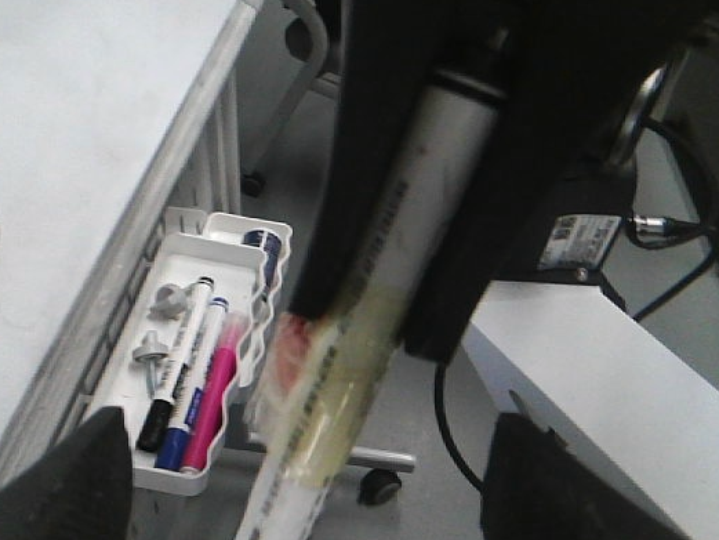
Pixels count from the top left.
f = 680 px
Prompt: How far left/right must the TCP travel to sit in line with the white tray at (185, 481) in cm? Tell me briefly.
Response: Around 7.3 cm left.

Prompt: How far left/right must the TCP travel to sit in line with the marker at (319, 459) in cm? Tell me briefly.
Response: Around 0.2 cm right.

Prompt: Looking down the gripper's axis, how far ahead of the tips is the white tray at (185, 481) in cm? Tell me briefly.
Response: The white tray at (185, 481): 24.3 cm.

